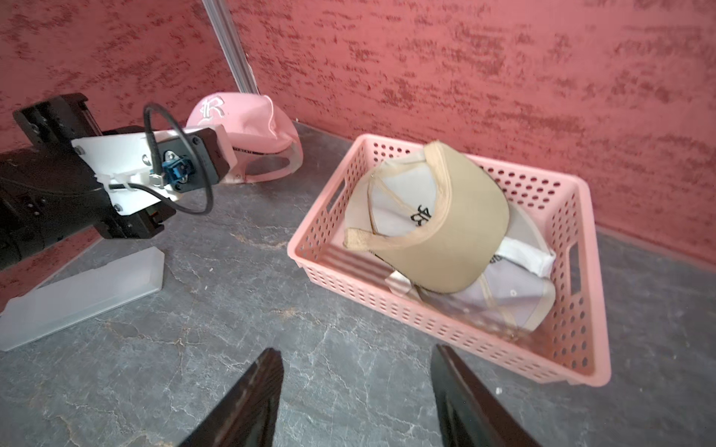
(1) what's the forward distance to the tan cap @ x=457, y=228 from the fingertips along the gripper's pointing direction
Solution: around 253 mm
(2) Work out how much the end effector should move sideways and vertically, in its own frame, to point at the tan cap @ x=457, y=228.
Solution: right: 146 mm, down: 83 mm
